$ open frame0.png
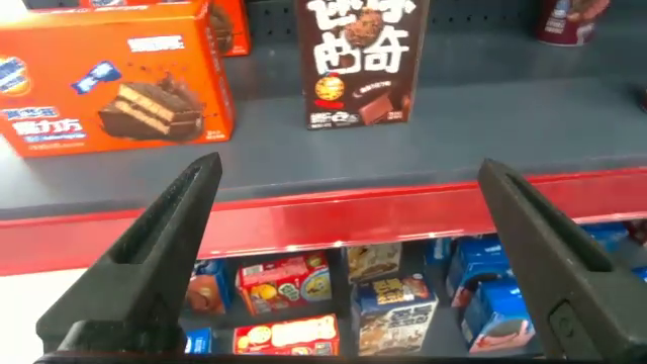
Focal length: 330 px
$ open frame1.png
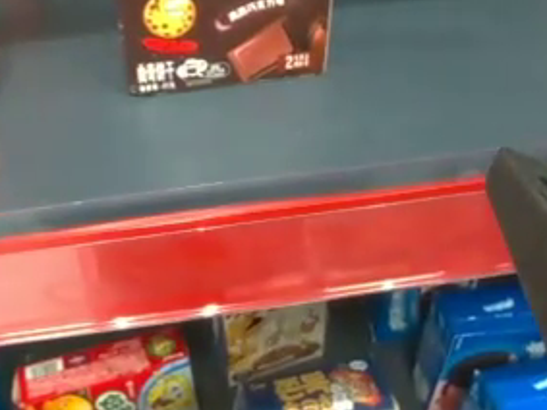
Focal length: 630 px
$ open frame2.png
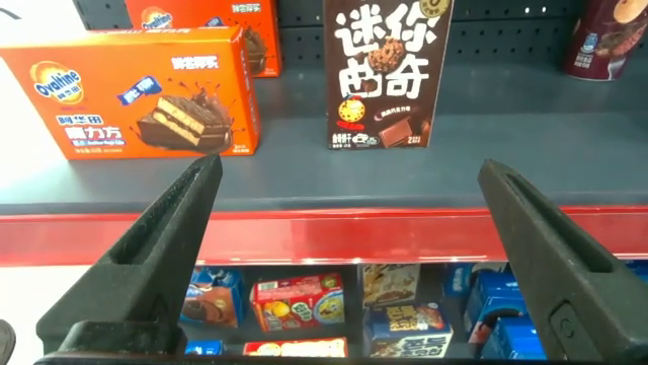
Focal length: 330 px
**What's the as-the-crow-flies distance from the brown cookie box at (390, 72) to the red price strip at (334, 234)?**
The distance is about 12.9 cm.

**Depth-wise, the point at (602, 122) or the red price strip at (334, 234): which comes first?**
Should be the red price strip at (334, 234).

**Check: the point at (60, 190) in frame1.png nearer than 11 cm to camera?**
Nope.

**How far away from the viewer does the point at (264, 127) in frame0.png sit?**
That's 29.3 cm.

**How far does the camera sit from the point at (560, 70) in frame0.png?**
36.0 cm.

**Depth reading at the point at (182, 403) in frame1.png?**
Its depth is about 60.8 cm.

